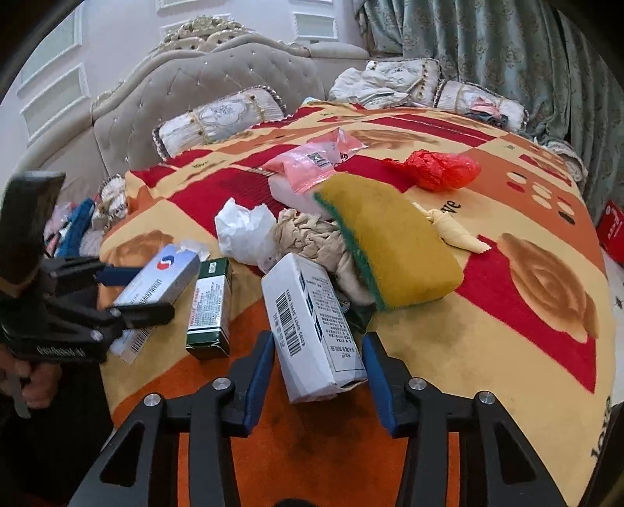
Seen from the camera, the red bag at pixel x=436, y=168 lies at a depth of 22.1 cm.
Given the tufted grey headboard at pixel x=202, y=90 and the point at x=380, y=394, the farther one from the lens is the tufted grey headboard at pixel x=202, y=90.
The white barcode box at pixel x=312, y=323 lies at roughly 10.2 cm from the camera.
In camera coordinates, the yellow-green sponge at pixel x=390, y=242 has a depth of 12.2 cm.
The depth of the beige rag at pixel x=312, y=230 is 15.1 cm.
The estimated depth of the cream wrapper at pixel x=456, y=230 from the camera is 17.7 cm.
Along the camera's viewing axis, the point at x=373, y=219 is 12.9 cm out.
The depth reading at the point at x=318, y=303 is 11.4 cm.
